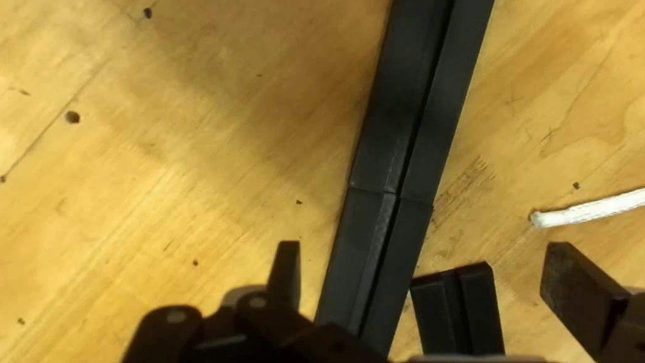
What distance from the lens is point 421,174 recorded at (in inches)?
13.07

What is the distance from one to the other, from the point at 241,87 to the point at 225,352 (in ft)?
0.785

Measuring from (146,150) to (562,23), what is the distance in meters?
0.307

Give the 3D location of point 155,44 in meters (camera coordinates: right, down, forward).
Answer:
(-0.112, -0.092, 0.314)

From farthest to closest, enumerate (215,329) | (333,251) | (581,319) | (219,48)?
(333,251), (219,48), (581,319), (215,329)

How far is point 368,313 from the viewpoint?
35.3 centimetres

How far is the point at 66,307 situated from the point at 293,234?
18.4 centimetres

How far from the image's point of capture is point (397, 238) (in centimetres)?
34.0

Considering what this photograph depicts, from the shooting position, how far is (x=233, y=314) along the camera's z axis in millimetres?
113

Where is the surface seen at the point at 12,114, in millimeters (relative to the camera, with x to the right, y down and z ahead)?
(-212, -46, 322)

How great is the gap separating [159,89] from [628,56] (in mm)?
333

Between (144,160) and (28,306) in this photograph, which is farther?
(28,306)

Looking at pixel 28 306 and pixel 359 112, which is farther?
pixel 28 306

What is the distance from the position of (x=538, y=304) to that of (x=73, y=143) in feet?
1.240

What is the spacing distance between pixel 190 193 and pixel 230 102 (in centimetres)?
7.4

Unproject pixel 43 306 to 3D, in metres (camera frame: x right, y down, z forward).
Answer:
(-0.214, 0.097, 0.356)

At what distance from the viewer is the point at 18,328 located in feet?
1.179

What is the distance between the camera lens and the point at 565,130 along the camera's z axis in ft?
1.097

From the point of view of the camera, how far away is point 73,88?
0.319 m

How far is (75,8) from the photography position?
12.10 inches

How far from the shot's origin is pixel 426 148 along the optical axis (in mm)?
328

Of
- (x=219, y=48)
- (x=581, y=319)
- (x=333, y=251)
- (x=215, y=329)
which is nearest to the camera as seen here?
(x=215, y=329)

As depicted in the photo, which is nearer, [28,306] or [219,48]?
[219,48]
